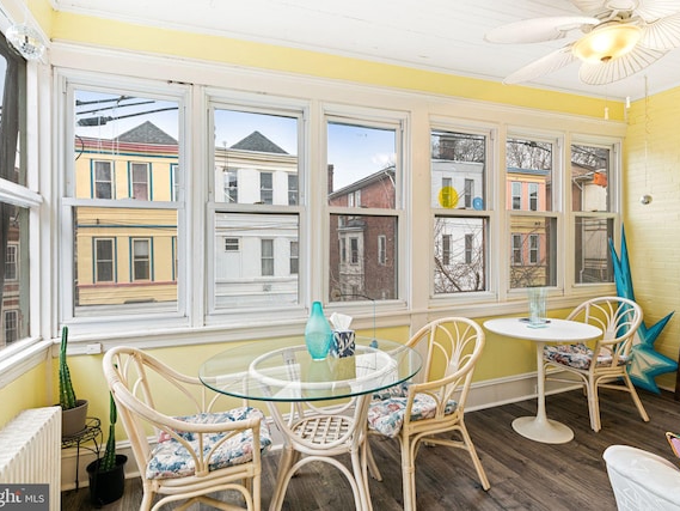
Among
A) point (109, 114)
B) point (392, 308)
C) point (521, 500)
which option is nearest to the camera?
point (521, 500)

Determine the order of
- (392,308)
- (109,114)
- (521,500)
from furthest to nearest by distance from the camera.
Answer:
1. (392,308)
2. (109,114)
3. (521,500)

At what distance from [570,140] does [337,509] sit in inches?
140

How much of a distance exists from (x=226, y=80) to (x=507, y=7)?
5.78 ft

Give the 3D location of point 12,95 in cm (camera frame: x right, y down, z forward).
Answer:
(-164, -80, 202)

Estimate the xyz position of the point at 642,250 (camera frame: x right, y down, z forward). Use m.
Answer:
(2.89, -0.05, 3.71)

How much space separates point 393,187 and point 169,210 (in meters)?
1.62

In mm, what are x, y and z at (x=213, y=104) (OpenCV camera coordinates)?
(-829, -989, 2615)

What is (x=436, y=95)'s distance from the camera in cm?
308

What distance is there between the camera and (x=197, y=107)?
2500 mm

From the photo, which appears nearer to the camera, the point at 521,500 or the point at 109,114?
the point at 521,500

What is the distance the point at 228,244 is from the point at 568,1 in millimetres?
2509

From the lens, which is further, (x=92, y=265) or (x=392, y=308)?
(x=392, y=308)

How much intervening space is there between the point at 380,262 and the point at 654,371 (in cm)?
265

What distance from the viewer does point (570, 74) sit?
322 centimetres

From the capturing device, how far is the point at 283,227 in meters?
2.79

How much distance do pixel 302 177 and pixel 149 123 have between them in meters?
1.02

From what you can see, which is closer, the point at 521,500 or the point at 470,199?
the point at 521,500

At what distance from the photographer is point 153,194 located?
2504mm

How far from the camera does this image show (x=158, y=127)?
252 centimetres

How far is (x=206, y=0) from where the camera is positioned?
223cm

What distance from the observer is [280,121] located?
9.16 ft

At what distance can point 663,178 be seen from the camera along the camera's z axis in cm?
353
